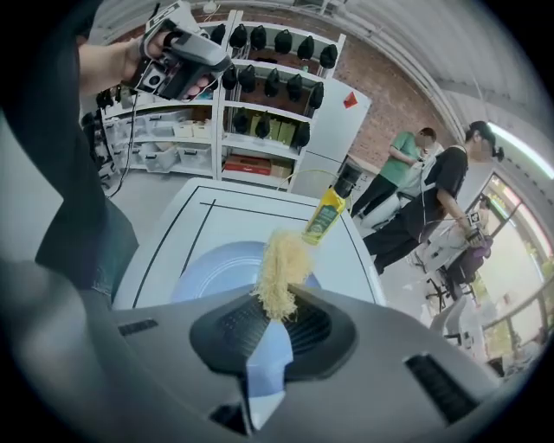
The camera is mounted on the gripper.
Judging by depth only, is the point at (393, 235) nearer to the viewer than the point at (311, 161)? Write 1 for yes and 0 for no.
1
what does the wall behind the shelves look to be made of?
reddish-brown brick
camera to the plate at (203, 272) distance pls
Depth: 0.202 m.
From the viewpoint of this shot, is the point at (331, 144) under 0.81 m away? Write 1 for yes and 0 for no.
0
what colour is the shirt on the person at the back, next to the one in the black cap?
The shirt is green.
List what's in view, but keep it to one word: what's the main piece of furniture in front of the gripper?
Table
